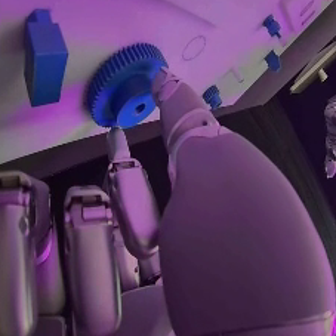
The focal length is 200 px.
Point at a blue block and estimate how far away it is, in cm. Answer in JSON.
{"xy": [43, 56], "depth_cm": 5.2}
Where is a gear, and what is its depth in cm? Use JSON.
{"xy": [126, 83], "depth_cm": 11.6}
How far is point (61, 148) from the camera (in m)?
0.151
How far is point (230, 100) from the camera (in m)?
0.347
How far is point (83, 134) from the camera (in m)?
0.152
